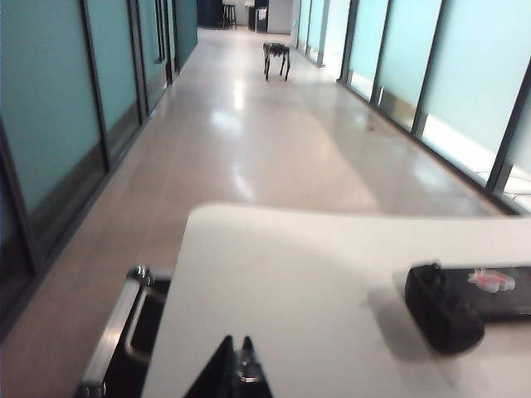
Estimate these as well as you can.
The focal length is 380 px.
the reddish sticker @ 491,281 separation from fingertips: 43.9 cm
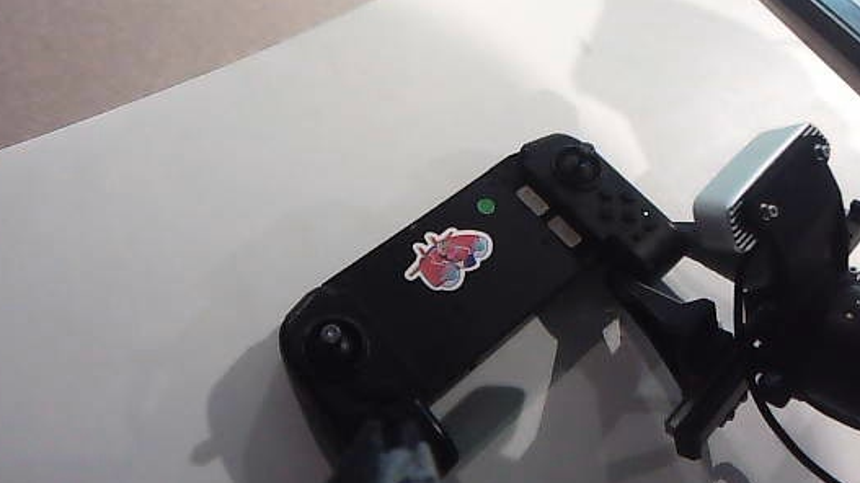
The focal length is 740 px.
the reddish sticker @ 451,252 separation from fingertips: 30.6 cm
